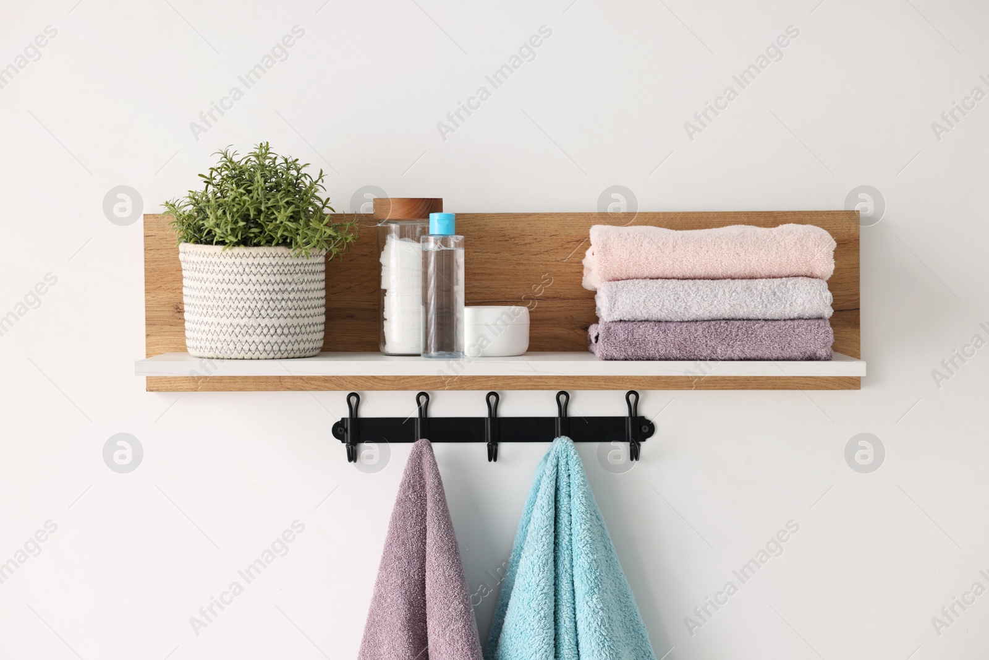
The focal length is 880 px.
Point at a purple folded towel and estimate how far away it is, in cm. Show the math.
Pixel: (712, 338)
Opposite edges: (588, 338), (833, 338)
Apparent span = 833 - 588 = 245 px
Actual span ≈ 26.4 cm
Depth = focal length · actual span / apparent span = 880 · 26.4 / 245 = 94.8 cm
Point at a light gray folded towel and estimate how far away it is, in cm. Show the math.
Pixel: (715, 299)
Opposite edges: (594, 299), (830, 297)
Apparent span = √((830 - 594)² + (299 - 297)²) = 236 px
Actual span ≈ 25.3 cm
Depth = focal length · actual span / apparent span = 880 · 25.3 / 236 = 94.3 cm
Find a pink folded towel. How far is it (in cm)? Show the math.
Pixel: (706, 252)
Opposite edges: (583, 258), (833, 250)
Apparent span = √((833 - 583)² + (258 - 250)²) = 250 px
Actual span ≈ 27.2 cm
Depth = focal length · actual span / apparent span = 880 · 27.2 / 250 = 95.7 cm
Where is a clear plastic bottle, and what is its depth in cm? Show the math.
Pixel: (442, 288)
Opposite edges: (442, 213), (443, 357)
Apparent span = √((443 - 442)² + (357 - 213)²) = 144 px
Actual span ≈ 16.4 cm
Depth = focal length · actual span / apparent span = 880 · 16.4 / 144 = 100.2 cm
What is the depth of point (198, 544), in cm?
109.6
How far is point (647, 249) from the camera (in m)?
0.96
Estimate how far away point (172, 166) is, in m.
1.08
